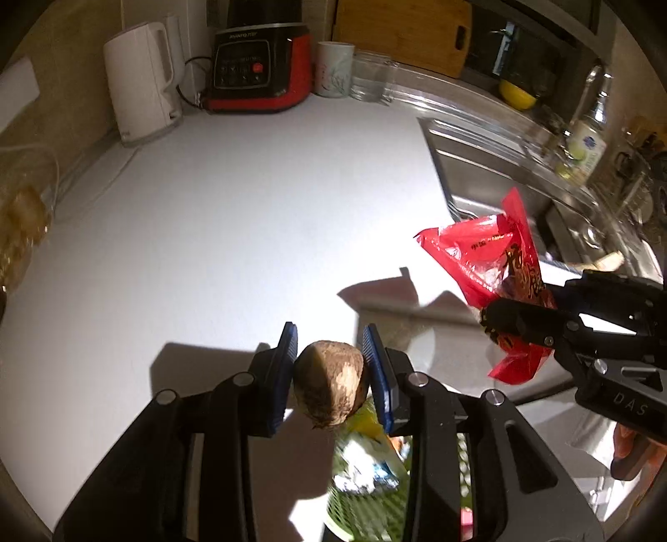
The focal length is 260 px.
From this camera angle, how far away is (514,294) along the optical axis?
0.12 metres

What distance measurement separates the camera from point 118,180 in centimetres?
29.6

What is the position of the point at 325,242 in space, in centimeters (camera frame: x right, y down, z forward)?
(-0.3, -2.8, 24.6)

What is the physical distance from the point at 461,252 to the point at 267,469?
0.18 metres

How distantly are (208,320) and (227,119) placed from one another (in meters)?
0.41

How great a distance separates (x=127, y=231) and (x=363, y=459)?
530mm

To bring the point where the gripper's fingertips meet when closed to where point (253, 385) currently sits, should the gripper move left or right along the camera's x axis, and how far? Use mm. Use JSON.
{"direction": "left", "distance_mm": 24}

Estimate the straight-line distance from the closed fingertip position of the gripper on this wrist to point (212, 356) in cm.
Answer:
10.3

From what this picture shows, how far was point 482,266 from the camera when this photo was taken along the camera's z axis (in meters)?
0.12

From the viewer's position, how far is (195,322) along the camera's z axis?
188mm

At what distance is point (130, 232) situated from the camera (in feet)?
0.78

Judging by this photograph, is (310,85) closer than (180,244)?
No

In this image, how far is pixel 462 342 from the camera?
19.7 cm

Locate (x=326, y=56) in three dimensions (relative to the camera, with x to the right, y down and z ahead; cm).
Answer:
(-0.3, -46.1, 40.5)

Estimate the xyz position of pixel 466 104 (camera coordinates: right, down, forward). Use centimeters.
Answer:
(37.2, -44.9, 50.8)

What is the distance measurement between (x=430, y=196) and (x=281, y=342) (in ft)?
0.93

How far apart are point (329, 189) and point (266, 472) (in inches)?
11.31

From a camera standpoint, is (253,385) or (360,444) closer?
(253,385)

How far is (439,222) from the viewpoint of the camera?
0.28m

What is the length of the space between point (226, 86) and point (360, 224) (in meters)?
0.40

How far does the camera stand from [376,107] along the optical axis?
0.48 meters

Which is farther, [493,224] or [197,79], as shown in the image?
[197,79]

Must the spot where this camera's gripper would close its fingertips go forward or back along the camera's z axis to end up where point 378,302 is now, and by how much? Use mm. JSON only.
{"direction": "forward", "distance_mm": 83}

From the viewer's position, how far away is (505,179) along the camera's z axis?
54.2 centimetres

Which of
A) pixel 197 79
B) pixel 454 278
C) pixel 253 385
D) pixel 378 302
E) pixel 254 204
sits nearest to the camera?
pixel 253 385

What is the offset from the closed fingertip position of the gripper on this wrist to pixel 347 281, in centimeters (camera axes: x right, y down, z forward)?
(1.7, -2.7, 9.2)

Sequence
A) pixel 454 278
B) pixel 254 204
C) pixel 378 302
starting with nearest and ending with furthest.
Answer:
pixel 454 278 < pixel 378 302 < pixel 254 204
